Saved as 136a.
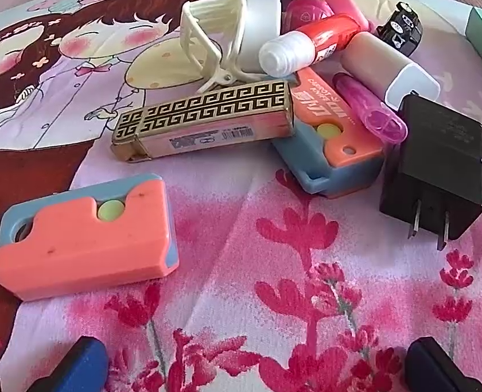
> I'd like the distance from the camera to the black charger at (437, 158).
Close to 4.7 inches.
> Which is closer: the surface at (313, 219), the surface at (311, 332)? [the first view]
Should be the surface at (311, 332).
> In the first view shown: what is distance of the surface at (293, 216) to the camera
Depth: 5.2 inches.
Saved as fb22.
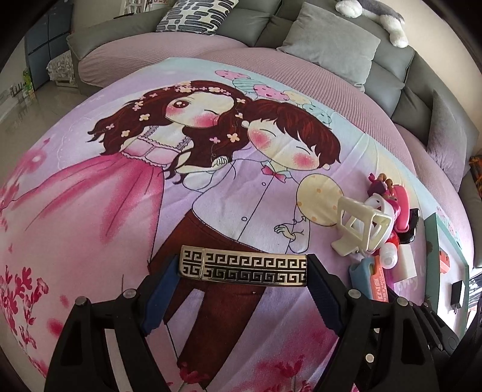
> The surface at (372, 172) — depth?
It's about 8.8 inches away.
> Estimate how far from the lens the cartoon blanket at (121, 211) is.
Looks like 4.8 inches.
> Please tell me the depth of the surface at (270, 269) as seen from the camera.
I'd say 4.0 inches.
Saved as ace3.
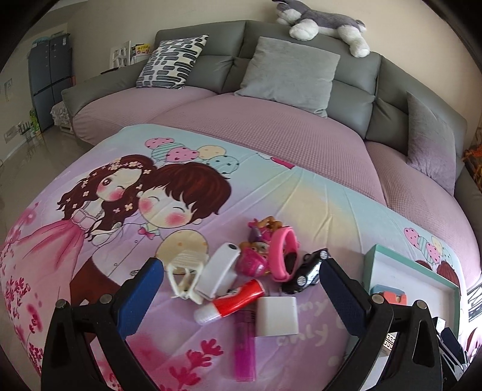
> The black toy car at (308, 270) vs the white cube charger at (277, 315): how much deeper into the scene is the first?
The gap is 1.2 inches.
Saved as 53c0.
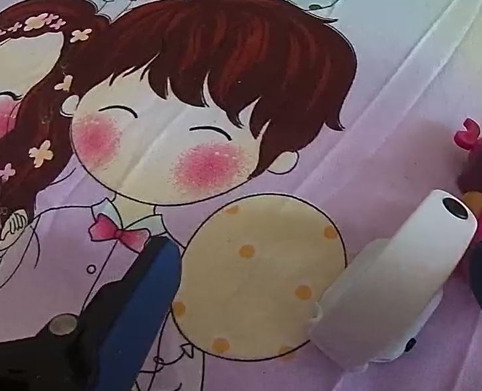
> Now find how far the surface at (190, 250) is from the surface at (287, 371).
They're about 2.2 inches apart.
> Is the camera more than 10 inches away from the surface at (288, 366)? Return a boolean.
false
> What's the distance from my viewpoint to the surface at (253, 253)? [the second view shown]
Depth: 4.2 inches.
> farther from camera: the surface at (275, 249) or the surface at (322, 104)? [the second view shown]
Probably the surface at (322, 104).
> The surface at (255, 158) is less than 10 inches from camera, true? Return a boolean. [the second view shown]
true
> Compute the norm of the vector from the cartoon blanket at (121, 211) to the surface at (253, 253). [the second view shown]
Straight line: 4.1 inches.
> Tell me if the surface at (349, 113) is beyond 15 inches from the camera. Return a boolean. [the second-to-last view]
true
